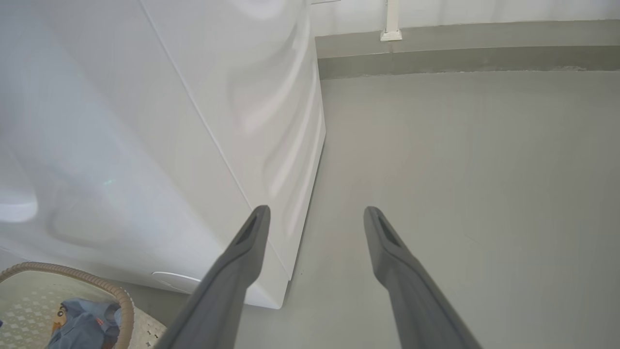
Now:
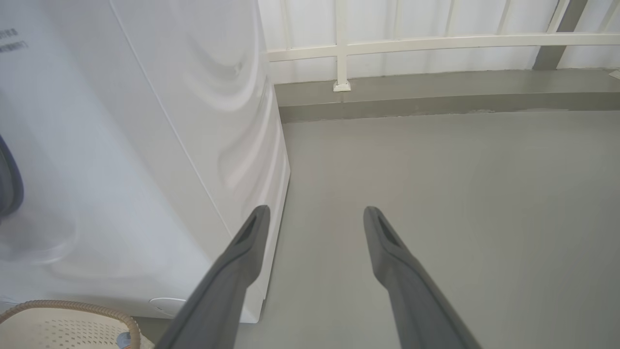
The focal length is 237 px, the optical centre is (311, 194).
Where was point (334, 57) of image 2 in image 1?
[383, 1]
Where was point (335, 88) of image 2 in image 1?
[383, 37]
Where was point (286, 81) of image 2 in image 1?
[324, 33]
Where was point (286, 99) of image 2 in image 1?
[325, 51]
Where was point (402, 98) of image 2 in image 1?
[468, 47]
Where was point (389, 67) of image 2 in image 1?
[451, 11]
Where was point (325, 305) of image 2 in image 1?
[365, 295]
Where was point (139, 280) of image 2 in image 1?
[131, 250]
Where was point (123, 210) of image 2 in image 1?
[64, 139]
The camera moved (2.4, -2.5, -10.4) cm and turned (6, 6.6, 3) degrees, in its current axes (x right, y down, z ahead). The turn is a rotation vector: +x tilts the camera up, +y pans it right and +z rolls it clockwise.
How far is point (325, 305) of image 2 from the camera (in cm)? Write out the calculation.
Match in image 1: (365, 295)
Lens distortion: small
Corrected for the turn = (365, 295) rotated by (-6, -6.6, -3) degrees = (345, 321)
Disparity in x = 345 − 325 = 20 px
Pixels from centre = 345 − 311 = 34 px
Depth = (focal length × move right − pixels from centre × move ahead) ÷ disparity = (237 × 2.4 − 34 × (-10.4)) ÷ 20 = (568.8 − (-353.6)) ÷ 20 = 922.4 ÷ 20 = 46.1 cm
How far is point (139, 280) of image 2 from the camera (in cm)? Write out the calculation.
Match in image 1: (131, 250)
Lens distortion: small
Corrected for the turn = (131, 250) rotated by (-6, -6.6, -3) degrees = (80, 296)
Disparity in x = 80 − 139 = -59 px
Pixels from centre = 80 − 311 = -231 px
Depth = (focal length × move right − pixels from centre × move ahead) ÷ disparity = (237 × 2.4 − (-231) × (-10.4)) ÷ (-59) = (568.8 − 2402.4) ÷ (-59) = -1833.6 ÷ (-59) = 31.1 cm
